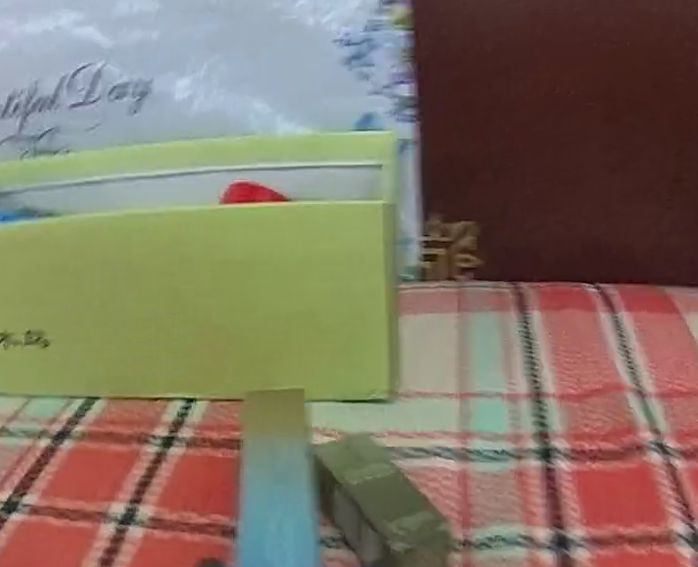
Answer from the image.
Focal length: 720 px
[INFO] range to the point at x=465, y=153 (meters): 0.427
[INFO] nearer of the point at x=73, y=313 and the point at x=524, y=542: point at x=524, y=542
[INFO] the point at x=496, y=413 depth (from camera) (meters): 0.302
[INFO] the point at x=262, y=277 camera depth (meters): 0.289
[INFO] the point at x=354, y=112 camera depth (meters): 0.423
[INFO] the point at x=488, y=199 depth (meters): 0.435
